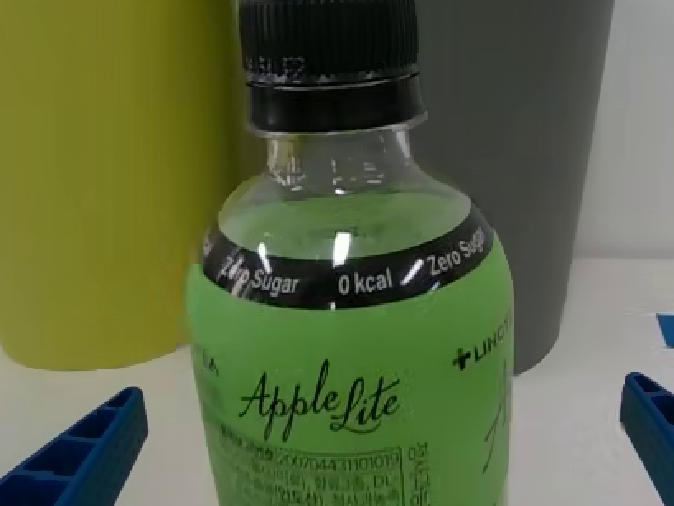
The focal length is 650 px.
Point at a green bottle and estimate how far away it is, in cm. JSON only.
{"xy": [353, 345], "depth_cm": 9.9}
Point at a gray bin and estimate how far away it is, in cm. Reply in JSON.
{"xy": [511, 37], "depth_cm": 26.1}
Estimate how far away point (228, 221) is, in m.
0.113
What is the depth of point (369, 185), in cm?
10.6
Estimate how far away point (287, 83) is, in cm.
9.9
